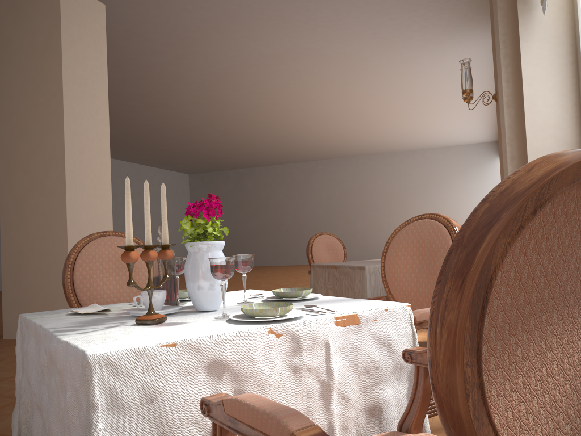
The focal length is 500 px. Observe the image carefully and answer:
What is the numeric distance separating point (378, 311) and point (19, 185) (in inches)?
197

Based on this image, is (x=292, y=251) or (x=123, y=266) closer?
(x=123, y=266)

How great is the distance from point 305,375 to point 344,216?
18075mm

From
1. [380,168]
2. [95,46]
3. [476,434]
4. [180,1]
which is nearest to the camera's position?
[476,434]

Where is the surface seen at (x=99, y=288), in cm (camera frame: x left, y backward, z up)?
(76, -200, -25)

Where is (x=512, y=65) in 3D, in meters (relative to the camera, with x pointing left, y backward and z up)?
(-1.66, -3.76, 1.18)

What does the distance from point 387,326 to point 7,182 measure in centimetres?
517

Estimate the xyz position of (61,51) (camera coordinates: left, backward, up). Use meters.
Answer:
(2.28, -5.00, 1.72)

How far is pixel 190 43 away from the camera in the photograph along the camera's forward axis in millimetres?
7764

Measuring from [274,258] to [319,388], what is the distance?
746 inches

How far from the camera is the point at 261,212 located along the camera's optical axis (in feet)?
66.3

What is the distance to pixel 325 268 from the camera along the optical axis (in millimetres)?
3673

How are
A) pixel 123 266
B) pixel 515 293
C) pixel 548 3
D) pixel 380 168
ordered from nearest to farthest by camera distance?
pixel 515 293, pixel 123 266, pixel 548 3, pixel 380 168

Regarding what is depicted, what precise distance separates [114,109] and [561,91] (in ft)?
31.9

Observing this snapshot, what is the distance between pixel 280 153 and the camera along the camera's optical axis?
691 inches

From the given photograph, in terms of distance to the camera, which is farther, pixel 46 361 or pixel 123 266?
pixel 123 266

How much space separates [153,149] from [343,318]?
1553 cm

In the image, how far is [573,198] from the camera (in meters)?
0.56

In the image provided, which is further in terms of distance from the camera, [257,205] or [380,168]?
[257,205]

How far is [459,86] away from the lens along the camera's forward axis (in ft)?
35.1

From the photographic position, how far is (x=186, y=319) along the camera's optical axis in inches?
45.2

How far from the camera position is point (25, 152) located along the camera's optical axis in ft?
16.9

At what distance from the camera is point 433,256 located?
1.80 meters
